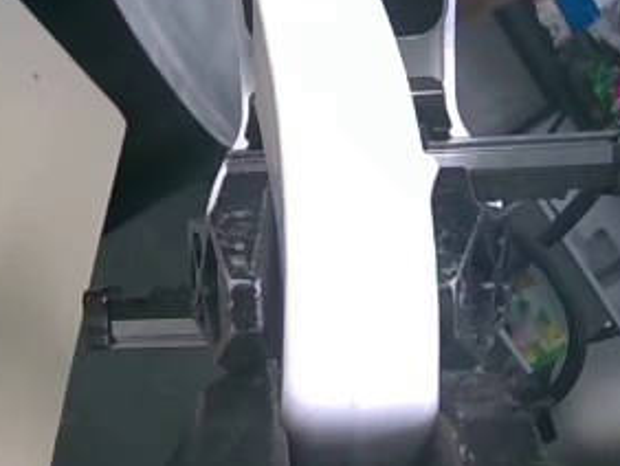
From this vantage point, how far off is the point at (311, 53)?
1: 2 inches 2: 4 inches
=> 2
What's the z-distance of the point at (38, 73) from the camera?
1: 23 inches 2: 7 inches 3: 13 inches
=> 1
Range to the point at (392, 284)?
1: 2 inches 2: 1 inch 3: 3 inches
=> 3
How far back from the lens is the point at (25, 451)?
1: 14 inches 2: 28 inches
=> 1
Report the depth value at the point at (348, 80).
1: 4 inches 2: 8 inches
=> 1
